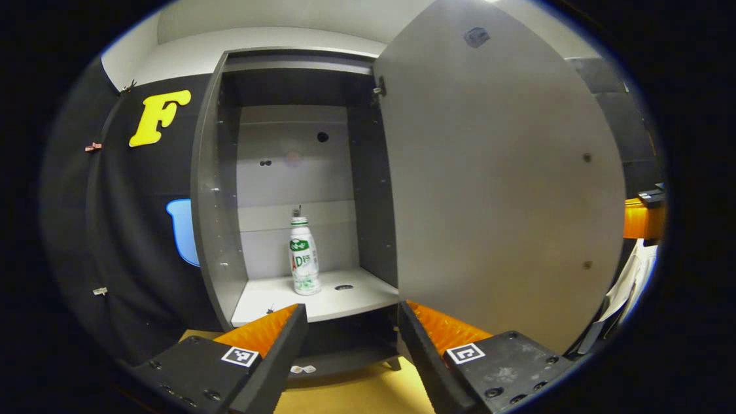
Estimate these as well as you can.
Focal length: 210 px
quick check: the cabinet shelf @ <330, 300> or the cabinet door @ <494, 177> closer to cam? Tell me briefly.
The cabinet door is the nearer one.
What distance separates the milk-drink bottle @ <304, 257> from the camera? Tell me briefly.
446 mm or so.
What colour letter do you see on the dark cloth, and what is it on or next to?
A yellow letter F is on the dark cloth, next to the cabinet.
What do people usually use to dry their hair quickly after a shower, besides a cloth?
A hair dryer
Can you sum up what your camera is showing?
A gripper with two orange-padded fingers faces an open grey cabinet holding a bottle, with dark cloth and a yellow letter F to the left.
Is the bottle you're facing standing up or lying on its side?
Standing upright
I'd like the distance from the camera to point <256, 66>. Tell me briefly.
306 mm, roughly.
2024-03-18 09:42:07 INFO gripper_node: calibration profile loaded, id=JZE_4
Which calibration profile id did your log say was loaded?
JZE_4
